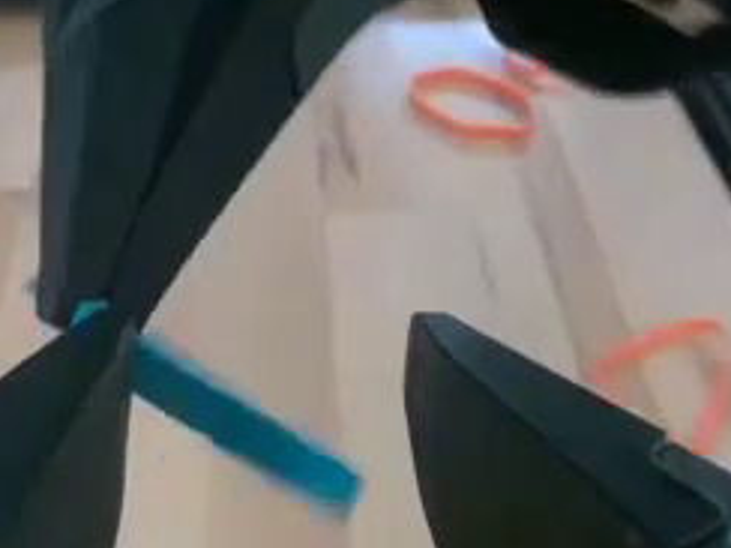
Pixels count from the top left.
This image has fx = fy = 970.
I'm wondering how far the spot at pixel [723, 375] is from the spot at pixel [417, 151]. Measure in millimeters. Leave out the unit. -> 169
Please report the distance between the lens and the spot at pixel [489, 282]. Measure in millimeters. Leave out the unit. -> 431
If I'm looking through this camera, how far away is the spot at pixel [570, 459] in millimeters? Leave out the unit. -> 77
